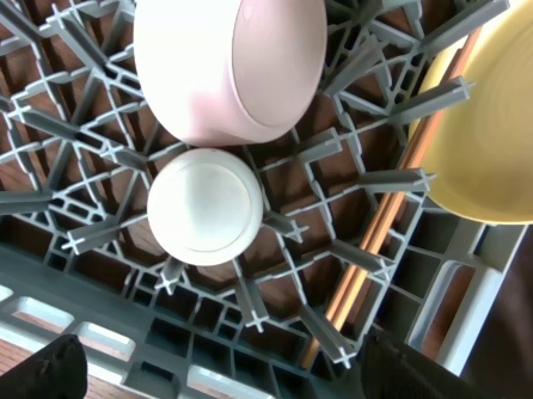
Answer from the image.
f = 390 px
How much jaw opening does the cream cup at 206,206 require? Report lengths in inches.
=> 2.3 in.
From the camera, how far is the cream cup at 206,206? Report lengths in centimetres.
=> 19.2 cm.
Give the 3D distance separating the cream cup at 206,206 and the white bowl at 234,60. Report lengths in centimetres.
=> 7.0 cm.
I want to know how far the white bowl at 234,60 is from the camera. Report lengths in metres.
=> 0.180 m.
